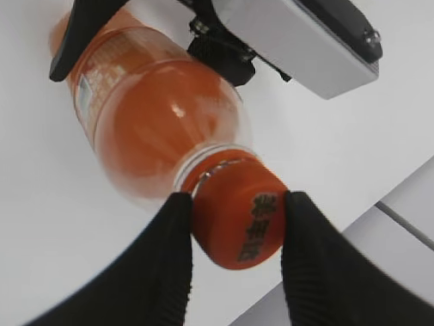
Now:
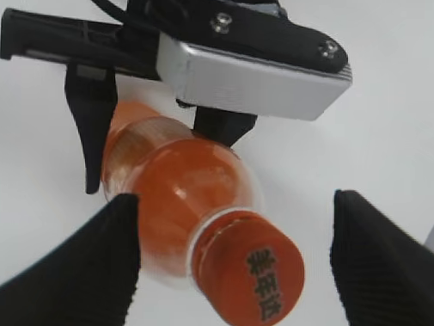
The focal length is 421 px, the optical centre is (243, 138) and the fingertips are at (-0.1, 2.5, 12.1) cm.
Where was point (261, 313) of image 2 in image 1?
[240, 254]
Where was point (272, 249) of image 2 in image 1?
[277, 198]
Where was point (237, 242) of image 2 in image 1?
[247, 178]
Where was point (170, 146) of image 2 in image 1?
[175, 64]
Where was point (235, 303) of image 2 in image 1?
[223, 237]
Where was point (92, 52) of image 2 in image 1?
out of view
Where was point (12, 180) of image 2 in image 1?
out of view
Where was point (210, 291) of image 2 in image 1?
[201, 218]
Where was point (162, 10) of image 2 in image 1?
out of view
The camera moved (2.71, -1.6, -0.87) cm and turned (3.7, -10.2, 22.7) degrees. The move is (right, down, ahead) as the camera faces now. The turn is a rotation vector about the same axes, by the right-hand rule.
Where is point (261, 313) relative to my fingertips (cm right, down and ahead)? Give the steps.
Same point in image 1: (240, 254)
Lens distortion: small
Corrected for the turn = (240, 254) rotated by (-3.7, 10.2, -22.7) degrees = (367, 263)
Shift in x = 367 - 261 = 106 px
Pixels from centre = 367 - 243 = 124 px
Depth = (focal length · move right - pixels from centre · move ahead) / shift = (421 · 2.71 - 124 · (-0.87)) / 106 = (1140.91 - (-107.88)) / 106 = 1248.79 / 106 = 11.8 cm
Right of the camera = (x - centre x) · depth / focal length = (261 - 243) · 11.8 / 421 = 0.5 cm
Down from the camera = (y - centre y) · depth / focal length = (313 - 138) · 11.8 / 421 = 4.9 cm
Offset = (right, down, depth) - fingertips = (0.5, 4.9, 11.8) - (-0.1, 2.5, 12.1) = (0.6, 2.4, -0.3) cm
Would closing now pinch that exact spot? no
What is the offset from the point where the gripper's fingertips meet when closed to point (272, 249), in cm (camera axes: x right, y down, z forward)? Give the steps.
Same point in image 1: (277, 198)
Lens distortion: small
Corrected for the turn = (277, 198) rotated by (-3.7, 10.2, -22.7) degrees = (380, 194)
Shift in x = 380 - 272 = 108 px
Pixels from centre = 380 - 243 = 137 px
Depth = (focal length · move right - pixels from centre · move ahead) / shift = (421 · 2.71 - 137 · (-0.87)) / 108 = (1140.91 - (-119.19)) / 108 = 1260.1 / 108 = 11.7 cm
Right of the camera = (x - centre x) · depth / focal length = (272 - 243) · 11.7 / 421 = 0.8 cm
Down from the camera = (y - centre y) · depth / focal length = (249 - 138) · 11.7 / 421 = 3.1 cm
Offset = (right, down, depth) - fingertips = (0.8, 3.1, 11.7) - (-0.1, 2.5, 12.1) = (0.9, 0.6, -0.4) cm
Would closing now pinch that exact spot? yes
